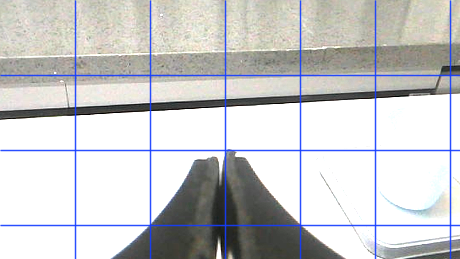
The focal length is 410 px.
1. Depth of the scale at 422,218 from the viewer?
Roughly 40.7 cm.
